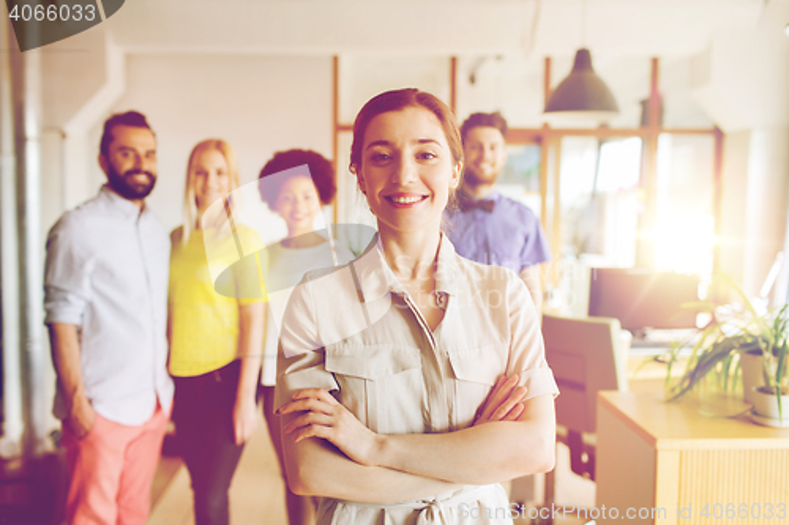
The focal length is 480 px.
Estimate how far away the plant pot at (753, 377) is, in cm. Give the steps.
Edges: (746, 352), (750, 403)
Physical size ≈ 13.8 cm
Apparent size = √((750 − 746)² + (403 − 352)²) = 51 px
Depth = focal length × physical size ÷ apparent size = 480 × 13.8 ÷ 51 = 129.9 cm
